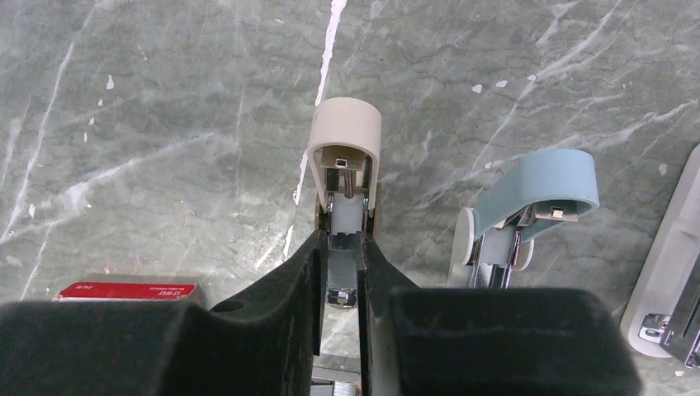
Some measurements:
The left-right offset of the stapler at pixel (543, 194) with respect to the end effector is 59 millimetres to the right.
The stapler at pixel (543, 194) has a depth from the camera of 102 millimetres.
